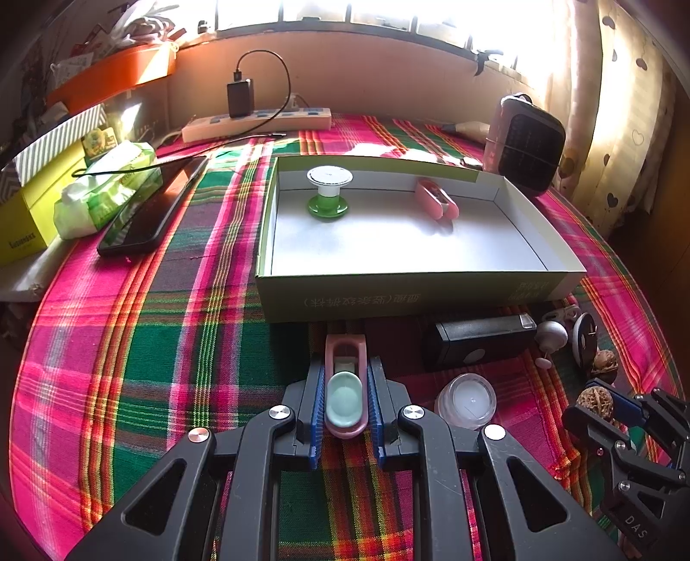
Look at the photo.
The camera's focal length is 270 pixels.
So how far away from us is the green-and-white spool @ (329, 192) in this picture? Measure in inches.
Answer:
7.4 inches
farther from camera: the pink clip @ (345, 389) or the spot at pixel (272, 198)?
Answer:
the spot at pixel (272, 198)
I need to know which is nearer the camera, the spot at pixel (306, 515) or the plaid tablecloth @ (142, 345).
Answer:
the spot at pixel (306, 515)
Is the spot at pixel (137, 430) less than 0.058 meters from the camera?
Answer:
no
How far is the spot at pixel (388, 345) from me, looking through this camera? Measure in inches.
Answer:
5.5 inches
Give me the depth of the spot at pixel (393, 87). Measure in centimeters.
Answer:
43.6 centimeters
